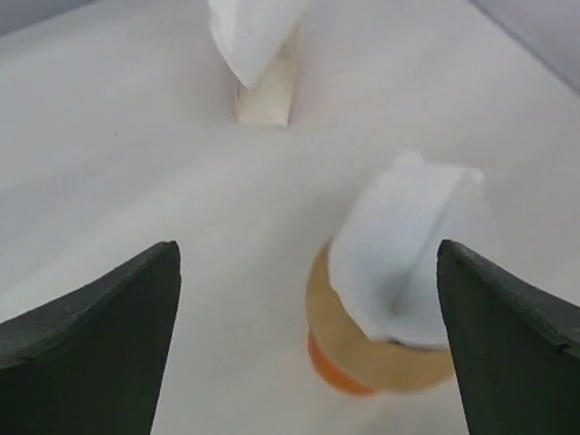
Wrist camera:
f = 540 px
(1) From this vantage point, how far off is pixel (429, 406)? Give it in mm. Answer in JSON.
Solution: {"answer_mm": 461}
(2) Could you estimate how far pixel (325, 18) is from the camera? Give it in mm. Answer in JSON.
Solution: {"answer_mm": 674}
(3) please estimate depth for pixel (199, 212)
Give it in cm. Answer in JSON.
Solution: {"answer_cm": 53.1}
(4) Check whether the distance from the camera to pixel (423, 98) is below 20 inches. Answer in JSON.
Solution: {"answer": false}
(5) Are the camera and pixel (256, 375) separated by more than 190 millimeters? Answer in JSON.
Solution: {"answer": true}
